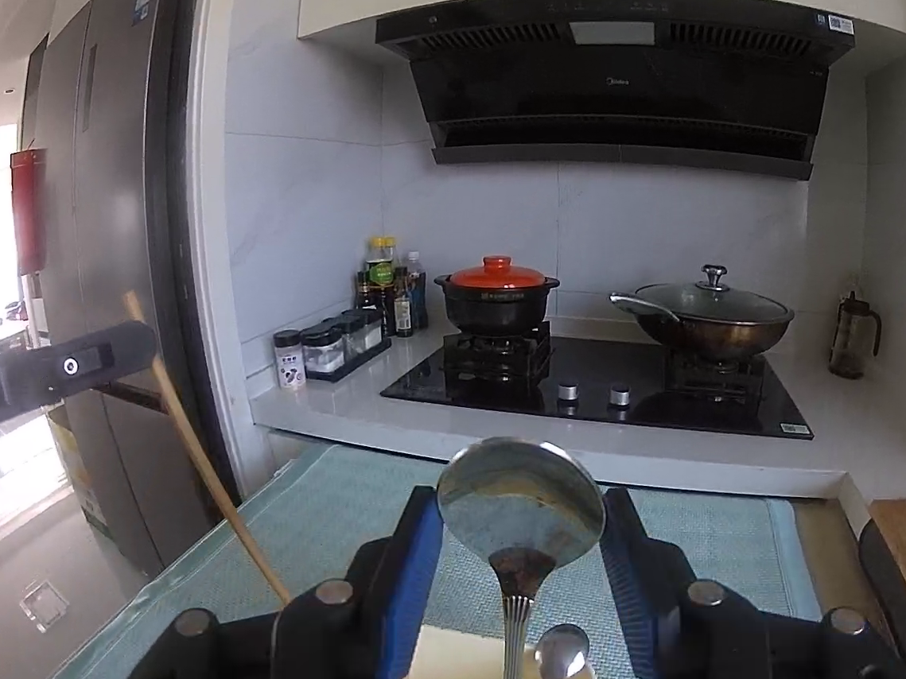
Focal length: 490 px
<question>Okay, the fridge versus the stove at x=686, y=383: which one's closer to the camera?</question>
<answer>stove</answer>
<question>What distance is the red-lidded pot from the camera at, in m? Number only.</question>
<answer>0.901</answer>
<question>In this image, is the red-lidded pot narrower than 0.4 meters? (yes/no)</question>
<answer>Yes</answer>
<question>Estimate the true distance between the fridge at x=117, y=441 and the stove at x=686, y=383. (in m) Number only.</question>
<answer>1.414</answer>
